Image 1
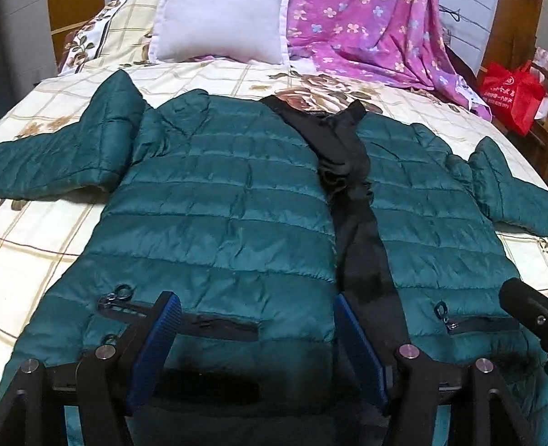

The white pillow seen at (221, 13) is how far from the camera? 24.3 inches
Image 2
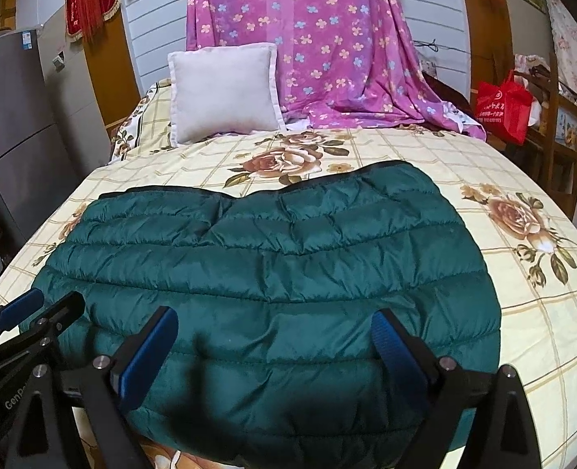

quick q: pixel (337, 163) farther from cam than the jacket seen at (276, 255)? yep
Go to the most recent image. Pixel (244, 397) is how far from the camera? 4.5 inches
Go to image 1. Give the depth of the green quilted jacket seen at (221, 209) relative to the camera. 9.4 inches
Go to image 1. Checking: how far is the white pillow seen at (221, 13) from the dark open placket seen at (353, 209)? 28.0 inches
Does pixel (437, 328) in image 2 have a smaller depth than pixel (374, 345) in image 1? nope
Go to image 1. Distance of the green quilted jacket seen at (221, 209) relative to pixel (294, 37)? 34.9 inches
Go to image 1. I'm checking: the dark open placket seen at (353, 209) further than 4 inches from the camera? yep
